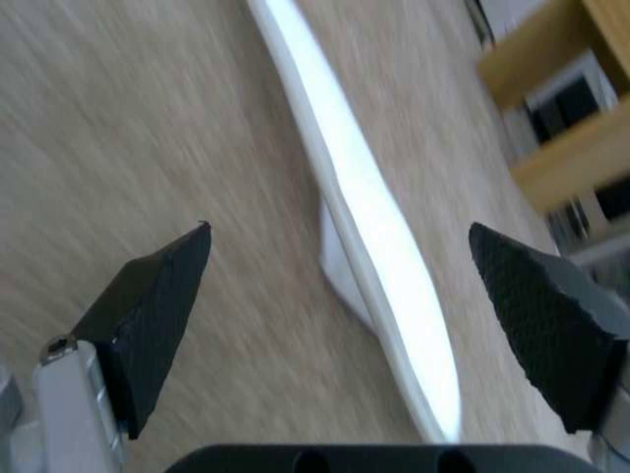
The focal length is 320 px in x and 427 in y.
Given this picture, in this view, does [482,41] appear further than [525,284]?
Yes

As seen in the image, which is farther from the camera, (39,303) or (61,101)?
(61,101)

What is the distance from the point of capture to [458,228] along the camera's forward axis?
388mm

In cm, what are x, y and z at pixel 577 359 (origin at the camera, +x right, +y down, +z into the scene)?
(6.5, 2.3, 7.7)

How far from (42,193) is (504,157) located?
37.49 inches

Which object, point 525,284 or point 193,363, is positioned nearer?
point 525,284

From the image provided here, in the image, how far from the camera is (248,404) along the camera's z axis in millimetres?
131

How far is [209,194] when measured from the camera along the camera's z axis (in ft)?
0.50

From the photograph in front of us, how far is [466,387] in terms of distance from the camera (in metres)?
0.28

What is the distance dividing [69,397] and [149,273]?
31 mm

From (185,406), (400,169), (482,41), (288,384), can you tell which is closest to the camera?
(185,406)

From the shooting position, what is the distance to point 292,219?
185 mm

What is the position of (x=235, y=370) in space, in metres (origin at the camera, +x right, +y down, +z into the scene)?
(-0.032, 0.042, 0.132)

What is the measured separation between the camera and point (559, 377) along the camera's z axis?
0.270ft

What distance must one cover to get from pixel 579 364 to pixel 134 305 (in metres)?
0.11

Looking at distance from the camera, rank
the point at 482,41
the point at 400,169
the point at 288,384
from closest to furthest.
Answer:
the point at 288,384, the point at 400,169, the point at 482,41

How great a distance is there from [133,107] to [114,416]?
0.10 m

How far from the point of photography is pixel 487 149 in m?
0.69

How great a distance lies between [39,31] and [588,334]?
19.1cm

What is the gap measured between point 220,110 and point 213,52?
0.03 m

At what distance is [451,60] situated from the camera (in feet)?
2.37

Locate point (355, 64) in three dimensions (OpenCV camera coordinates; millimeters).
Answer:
(42, -132, 325)

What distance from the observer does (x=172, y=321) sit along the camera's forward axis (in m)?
0.09
